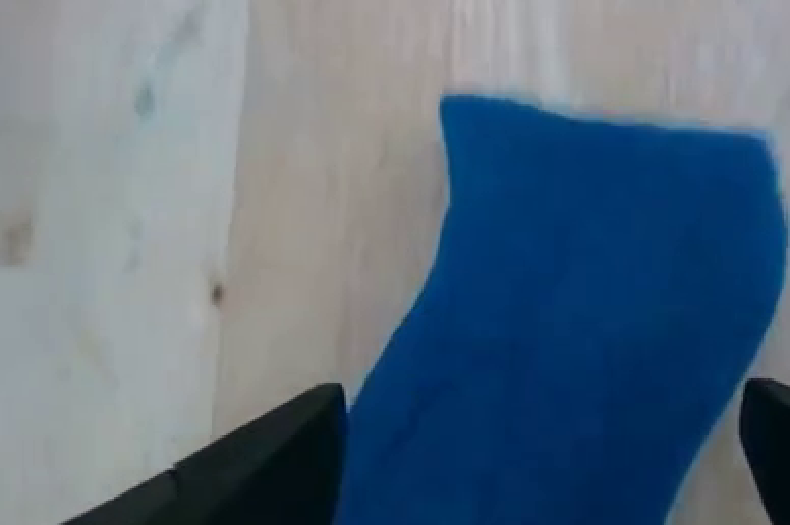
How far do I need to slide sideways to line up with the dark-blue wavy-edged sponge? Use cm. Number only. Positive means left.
-0.7
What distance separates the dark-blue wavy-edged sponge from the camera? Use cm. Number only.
12.9
